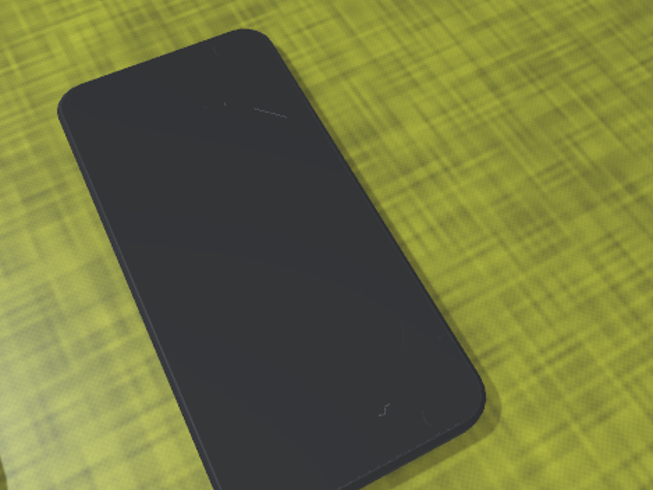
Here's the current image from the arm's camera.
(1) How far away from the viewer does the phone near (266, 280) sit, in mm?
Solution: 189 millimetres.
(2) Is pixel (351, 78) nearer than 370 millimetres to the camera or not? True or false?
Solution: True.
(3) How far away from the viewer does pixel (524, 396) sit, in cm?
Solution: 18.2 centimetres.
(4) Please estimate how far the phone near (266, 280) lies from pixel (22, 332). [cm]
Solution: 7.0 centimetres.
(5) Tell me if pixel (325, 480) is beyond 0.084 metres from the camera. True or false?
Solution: True.
